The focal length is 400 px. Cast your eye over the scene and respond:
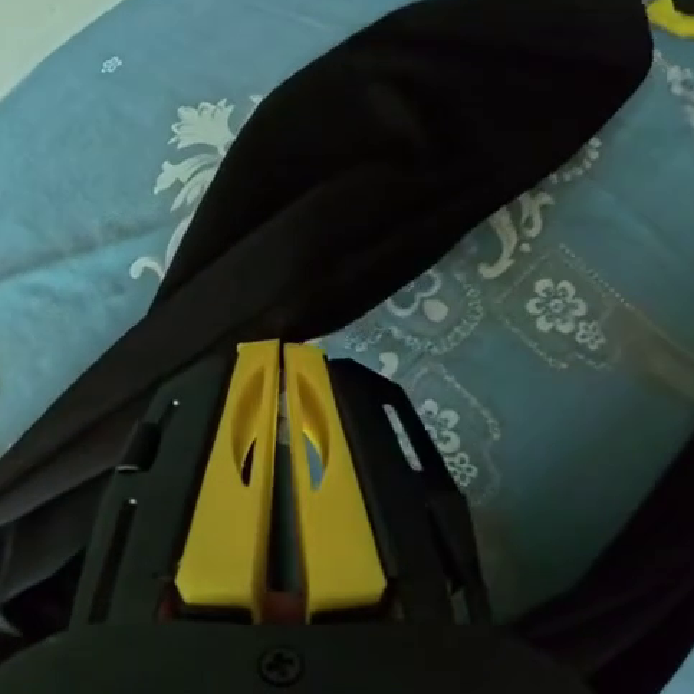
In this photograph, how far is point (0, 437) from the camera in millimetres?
245

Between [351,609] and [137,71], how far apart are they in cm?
46.9

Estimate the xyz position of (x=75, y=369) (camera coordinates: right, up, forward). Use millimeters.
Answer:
(-202, -16, 256)

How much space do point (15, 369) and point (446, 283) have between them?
34.1 cm

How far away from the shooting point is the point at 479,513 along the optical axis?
224 millimetres

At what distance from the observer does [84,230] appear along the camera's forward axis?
28.1cm

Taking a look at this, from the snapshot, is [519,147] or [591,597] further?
[519,147]

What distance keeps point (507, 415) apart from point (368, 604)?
0.200 meters

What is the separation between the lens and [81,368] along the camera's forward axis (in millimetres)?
256

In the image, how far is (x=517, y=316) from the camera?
0.251m

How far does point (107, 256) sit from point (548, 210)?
0.335 m

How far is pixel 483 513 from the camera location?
8.82 inches

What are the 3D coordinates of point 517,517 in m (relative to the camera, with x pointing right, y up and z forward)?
(0.106, -0.101, 0.222)

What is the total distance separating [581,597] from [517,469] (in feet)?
0.327

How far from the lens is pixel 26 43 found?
318 mm

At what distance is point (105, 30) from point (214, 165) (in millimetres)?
311

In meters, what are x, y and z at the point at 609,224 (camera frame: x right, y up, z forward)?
(0.198, 0.090, 0.263)

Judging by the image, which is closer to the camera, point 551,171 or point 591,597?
point 591,597

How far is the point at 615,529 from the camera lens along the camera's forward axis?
0.216 m

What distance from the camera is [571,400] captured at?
0.776 feet
